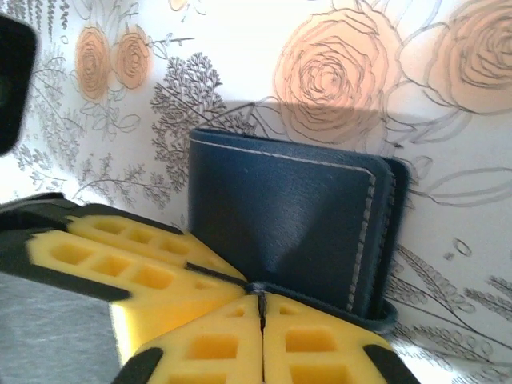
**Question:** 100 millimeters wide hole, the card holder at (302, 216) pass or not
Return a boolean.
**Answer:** True

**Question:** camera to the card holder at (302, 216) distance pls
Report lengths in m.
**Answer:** 0.086 meters.

